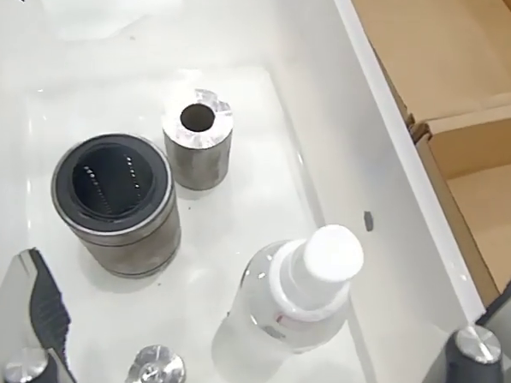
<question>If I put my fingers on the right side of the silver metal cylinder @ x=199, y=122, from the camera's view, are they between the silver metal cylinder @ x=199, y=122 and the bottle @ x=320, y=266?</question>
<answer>Yes.</answer>
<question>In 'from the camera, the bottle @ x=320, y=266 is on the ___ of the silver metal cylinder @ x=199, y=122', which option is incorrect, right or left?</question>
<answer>Left.</answer>
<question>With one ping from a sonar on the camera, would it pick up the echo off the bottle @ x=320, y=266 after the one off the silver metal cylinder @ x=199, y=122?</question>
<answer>No.</answer>
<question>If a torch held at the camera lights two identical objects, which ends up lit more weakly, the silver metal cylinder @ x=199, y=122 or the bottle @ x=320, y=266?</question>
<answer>The silver metal cylinder.</answer>
